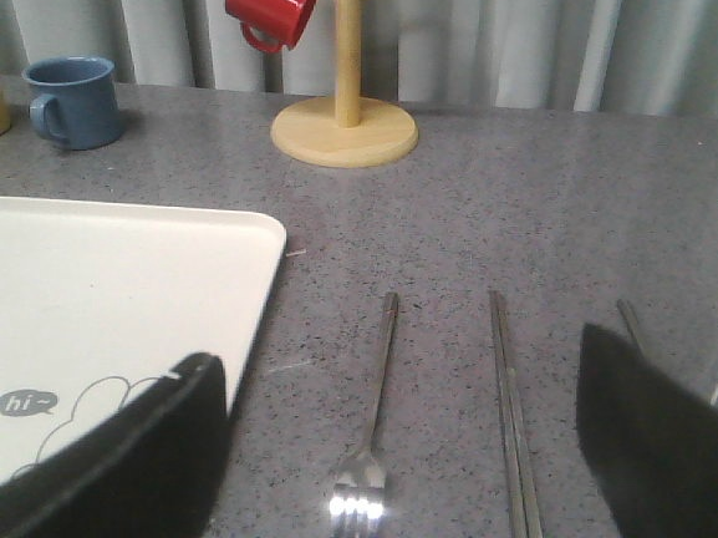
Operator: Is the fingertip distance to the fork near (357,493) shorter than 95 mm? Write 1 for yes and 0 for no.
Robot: 0
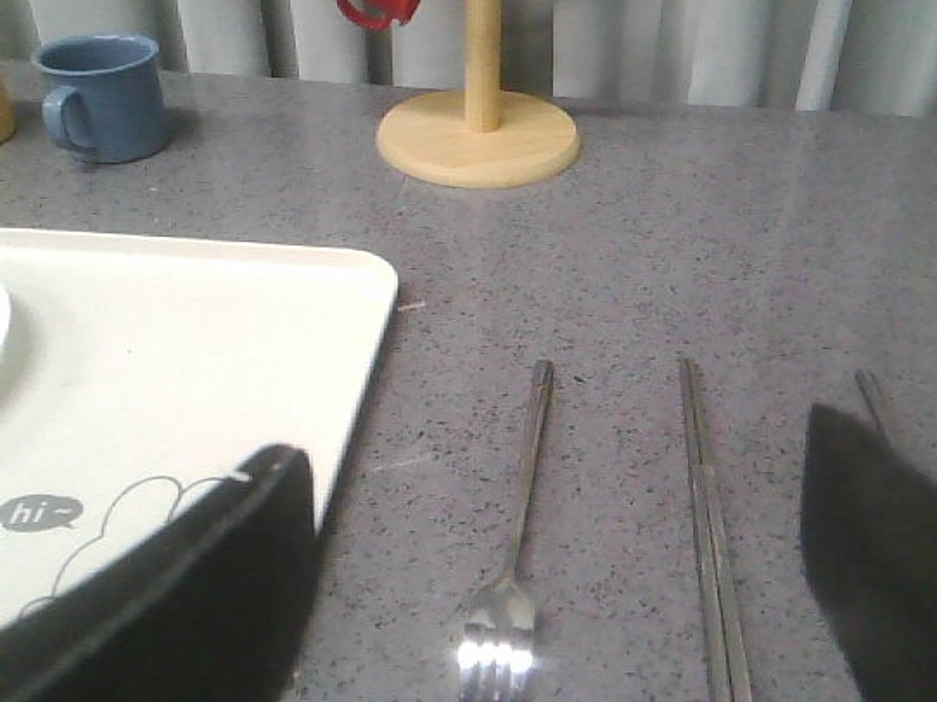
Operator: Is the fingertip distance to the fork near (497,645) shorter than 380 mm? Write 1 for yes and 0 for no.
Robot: 1
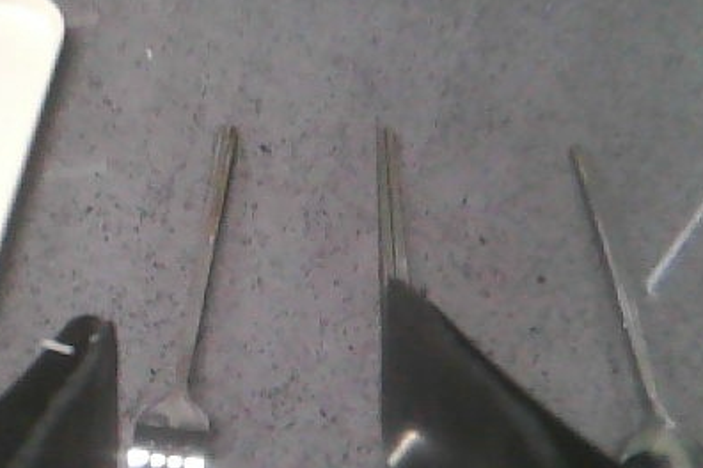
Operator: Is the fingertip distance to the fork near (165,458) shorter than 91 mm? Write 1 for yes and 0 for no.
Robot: 0
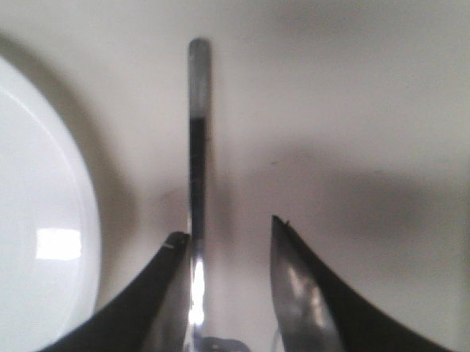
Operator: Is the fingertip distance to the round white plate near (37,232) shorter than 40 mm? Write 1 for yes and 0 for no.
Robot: 0
